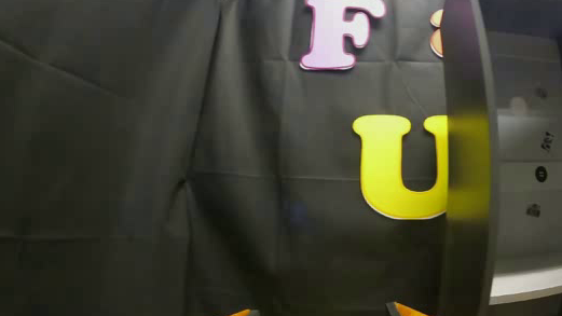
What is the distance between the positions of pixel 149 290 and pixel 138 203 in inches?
12.19

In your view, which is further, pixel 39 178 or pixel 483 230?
pixel 39 178

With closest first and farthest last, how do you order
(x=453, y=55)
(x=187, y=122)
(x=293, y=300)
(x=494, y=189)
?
(x=494, y=189) → (x=453, y=55) → (x=293, y=300) → (x=187, y=122)

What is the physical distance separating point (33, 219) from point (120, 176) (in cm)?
30.2

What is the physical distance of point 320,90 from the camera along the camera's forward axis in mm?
1011

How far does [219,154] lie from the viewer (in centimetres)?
106.5

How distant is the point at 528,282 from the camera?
398 mm

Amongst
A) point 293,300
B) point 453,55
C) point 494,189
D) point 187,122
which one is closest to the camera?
point 494,189

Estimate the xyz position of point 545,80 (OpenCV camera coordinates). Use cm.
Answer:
(62.7, -20.9, 62.3)

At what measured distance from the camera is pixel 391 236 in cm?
83.0

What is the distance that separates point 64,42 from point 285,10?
0.80 metres

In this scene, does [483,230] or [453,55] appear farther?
[453,55]

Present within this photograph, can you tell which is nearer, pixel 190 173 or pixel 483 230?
pixel 483 230

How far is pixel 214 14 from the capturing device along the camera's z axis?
1265 millimetres

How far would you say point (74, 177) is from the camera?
2.444 feet

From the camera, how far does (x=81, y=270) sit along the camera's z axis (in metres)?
0.73

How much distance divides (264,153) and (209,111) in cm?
27.7

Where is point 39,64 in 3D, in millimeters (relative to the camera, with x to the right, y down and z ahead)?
(-575, -235, 626)

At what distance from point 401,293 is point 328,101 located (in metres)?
0.65

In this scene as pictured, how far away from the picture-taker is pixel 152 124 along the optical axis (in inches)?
39.20

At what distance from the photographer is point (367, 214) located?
86.3 centimetres

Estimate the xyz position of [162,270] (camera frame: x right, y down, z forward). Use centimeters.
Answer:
(-38.1, 40.0, 98.7)

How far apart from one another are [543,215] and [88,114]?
3.671ft
